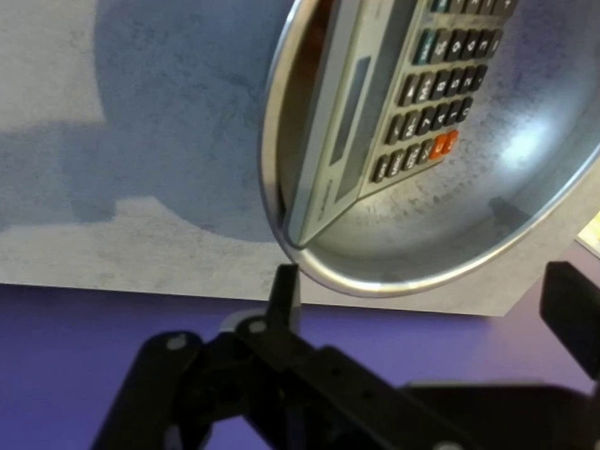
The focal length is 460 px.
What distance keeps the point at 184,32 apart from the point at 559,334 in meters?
0.175

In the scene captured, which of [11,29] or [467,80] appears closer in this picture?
[11,29]

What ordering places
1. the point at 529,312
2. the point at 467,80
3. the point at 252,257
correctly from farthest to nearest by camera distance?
the point at 529,312 → the point at 252,257 → the point at 467,80

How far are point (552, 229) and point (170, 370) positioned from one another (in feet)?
1.394

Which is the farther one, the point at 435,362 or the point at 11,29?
the point at 435,362

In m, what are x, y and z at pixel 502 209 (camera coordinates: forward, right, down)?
(0.236, 0.107, -0.008)

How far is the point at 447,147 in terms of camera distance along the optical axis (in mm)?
237

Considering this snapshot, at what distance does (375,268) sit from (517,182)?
0.291 ft

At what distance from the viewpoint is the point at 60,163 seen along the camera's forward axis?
0.195 metres

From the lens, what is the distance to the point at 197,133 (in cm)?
21.1

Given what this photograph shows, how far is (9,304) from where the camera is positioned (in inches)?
8.81

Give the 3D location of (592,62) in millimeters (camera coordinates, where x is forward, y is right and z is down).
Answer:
(198, 132, -74)

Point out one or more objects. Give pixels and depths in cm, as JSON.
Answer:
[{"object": "calculator", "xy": [332, 168], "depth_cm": 15.5}]

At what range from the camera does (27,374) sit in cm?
21.3

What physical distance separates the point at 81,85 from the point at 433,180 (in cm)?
16.9

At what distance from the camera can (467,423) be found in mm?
82

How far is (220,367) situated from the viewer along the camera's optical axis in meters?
0.113

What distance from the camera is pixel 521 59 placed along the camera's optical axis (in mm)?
214
